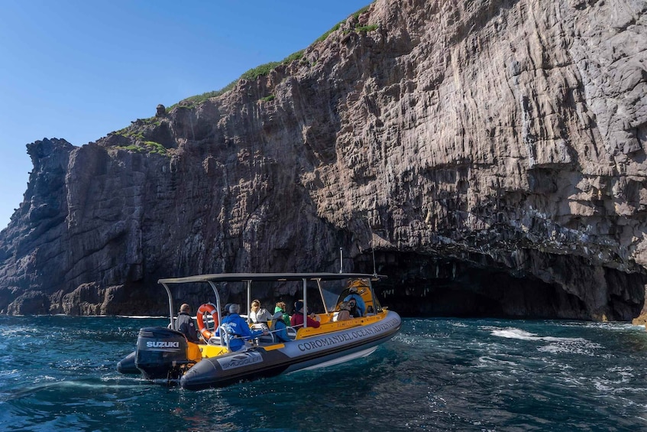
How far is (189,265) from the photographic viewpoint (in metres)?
35.3

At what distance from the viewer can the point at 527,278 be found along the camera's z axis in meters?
29.7

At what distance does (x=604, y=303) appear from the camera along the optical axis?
2430cm

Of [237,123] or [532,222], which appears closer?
[532,222]

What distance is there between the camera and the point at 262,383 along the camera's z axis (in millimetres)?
10328

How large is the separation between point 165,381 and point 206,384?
1.37 meters

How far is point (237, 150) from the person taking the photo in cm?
3562

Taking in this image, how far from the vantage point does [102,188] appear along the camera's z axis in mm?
38875

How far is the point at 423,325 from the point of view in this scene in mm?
23078

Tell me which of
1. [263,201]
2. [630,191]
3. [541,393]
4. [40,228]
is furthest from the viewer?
[40,228]

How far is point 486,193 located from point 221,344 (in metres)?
16.0

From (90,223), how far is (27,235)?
8.23 m

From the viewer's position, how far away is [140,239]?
119 feet

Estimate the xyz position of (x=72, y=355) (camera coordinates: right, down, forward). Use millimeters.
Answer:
(-8454, 4702, 14797)

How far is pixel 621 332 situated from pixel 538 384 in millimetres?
11007

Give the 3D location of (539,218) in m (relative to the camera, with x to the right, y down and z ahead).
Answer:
(10.25, 0.11, 20.86)

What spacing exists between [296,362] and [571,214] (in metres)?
15.0

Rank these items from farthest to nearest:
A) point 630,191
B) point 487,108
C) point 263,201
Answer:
point 263,201, point 487,108, point 630,191

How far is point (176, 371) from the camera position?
32.3 ft

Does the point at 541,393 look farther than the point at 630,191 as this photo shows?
No

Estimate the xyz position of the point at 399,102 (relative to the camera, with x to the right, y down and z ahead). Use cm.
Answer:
(457, -676, 2630)

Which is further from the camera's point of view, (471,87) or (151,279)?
(151,279)

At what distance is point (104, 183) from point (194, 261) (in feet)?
38.5
